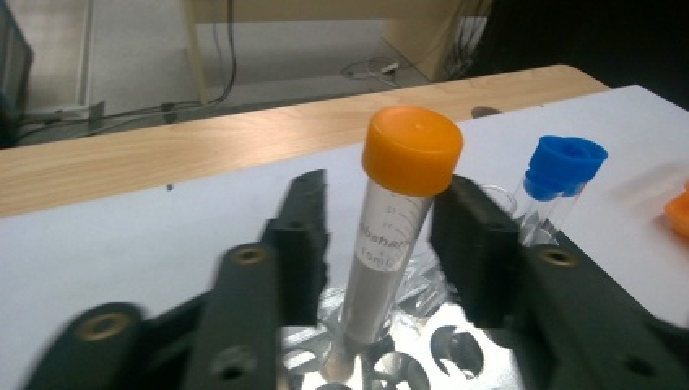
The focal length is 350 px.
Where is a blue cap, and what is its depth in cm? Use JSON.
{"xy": [567, 158], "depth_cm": 11.9}
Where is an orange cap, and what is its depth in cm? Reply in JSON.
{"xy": [678, 207], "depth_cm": 27.5}
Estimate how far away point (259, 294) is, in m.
0.062
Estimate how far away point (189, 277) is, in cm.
20.6
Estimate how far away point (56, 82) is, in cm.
148.0
